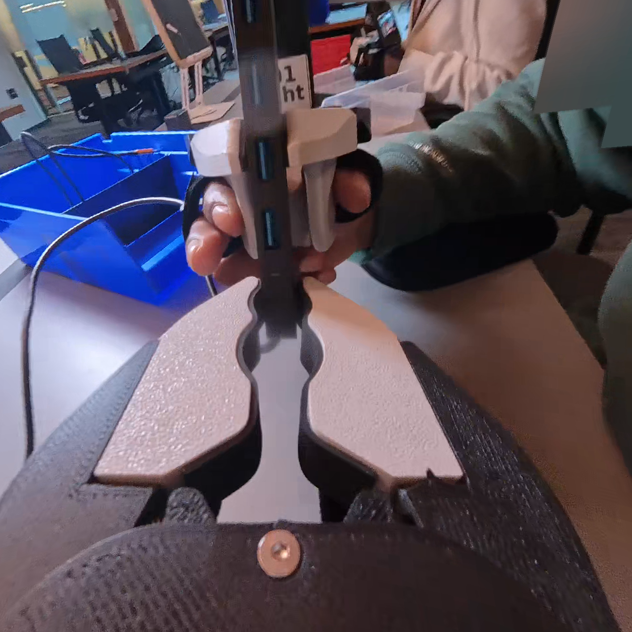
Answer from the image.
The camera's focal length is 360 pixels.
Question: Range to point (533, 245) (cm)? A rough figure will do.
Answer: 34cm

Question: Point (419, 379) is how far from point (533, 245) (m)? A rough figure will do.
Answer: 0.31m

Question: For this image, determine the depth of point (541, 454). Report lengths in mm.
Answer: 215mm

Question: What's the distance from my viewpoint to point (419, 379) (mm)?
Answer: 87mm

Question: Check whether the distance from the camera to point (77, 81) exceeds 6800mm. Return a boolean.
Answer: false

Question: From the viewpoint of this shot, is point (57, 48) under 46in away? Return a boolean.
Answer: false

